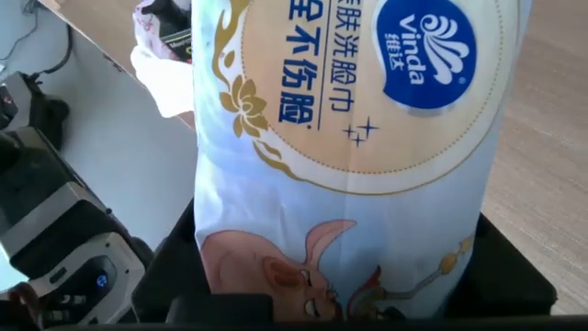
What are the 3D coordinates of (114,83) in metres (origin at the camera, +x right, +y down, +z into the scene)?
(-0.996, -0.463, 1.670)

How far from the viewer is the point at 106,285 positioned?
455 millimetres

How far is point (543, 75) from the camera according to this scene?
1.179 ft

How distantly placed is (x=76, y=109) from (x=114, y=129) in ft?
1.208

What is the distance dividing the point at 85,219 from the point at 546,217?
0.647m

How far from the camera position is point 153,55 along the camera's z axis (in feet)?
1.356

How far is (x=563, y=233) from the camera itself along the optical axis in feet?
0.989

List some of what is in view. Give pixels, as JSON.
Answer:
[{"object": "round blue logo", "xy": [424, 46]}]

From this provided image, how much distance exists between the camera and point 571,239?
0.977ft

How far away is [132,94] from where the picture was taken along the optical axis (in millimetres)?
1593

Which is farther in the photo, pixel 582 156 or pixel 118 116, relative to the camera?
pixel 118 116

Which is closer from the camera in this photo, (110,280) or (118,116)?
(110,280)

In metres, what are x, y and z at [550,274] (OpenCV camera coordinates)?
(0.255, 0.107, 0.293)

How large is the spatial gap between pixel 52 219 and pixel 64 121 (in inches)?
61.18

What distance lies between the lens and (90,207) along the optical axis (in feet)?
1.701

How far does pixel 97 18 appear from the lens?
0.651 meters

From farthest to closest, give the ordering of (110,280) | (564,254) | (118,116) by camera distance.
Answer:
(118,116) → (110,280) → (564,254)

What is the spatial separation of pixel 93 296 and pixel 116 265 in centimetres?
5.4
